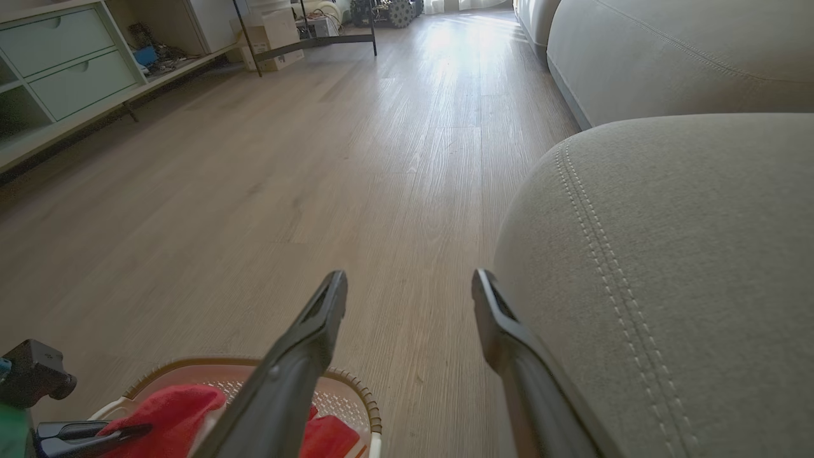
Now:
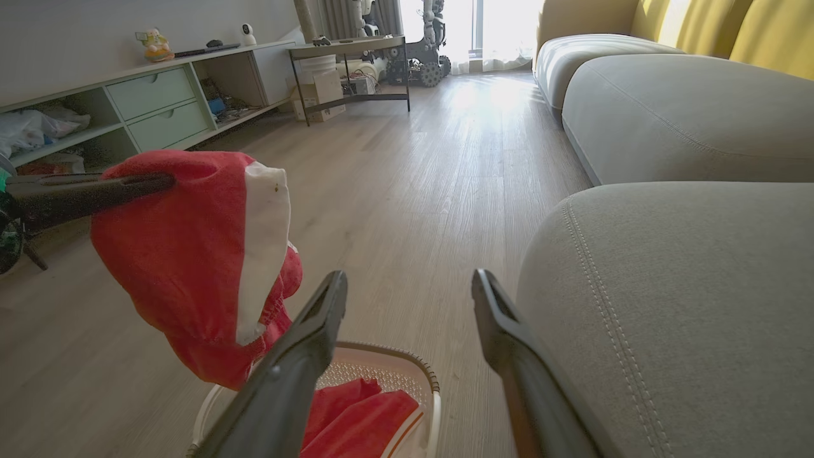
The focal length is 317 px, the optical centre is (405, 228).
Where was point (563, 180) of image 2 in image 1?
[549, 128]
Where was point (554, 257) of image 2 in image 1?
[544, 242]
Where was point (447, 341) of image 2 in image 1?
[409, 333]
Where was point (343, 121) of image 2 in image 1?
[300, 69]
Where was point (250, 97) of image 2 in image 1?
[187, 44]
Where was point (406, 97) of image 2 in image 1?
[371, 38]
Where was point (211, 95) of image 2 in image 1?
[141, 44]
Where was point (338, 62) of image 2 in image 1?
[294, 2]
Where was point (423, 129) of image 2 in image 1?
[390, 75]
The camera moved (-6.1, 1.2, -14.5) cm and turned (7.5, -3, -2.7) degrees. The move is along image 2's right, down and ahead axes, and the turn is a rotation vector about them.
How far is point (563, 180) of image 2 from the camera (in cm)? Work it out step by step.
Match in image 1: (549, 128)
Lens distortion: small
Without the rotation = (549, 128) rotated by (-7.5, 3, 2.7) degrees = (568, 177)
Parallax in x = 568 - 563 = 5 px, too small to triangulate
Depth ≈ 116.7 cm
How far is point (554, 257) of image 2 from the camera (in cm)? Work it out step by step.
Match in image 1: (544, 242)
Lens distortion: small
Without the rotation = (544, 242) rotated by (-7.5, 3, 2.7) degrees = (565, 292)
Parallax in y = 292 - 257 = 35 px
Pixels from centre = 292 - 228 = 64 px
Depth = (focal length × move down - pixels from centre × move ahead) / parallax = (317 × 1.2 - 64 × (-14.5)) / 35 = (380.4 - (-928)) / 35 = 1308.4 / 35 = 37.4 cm
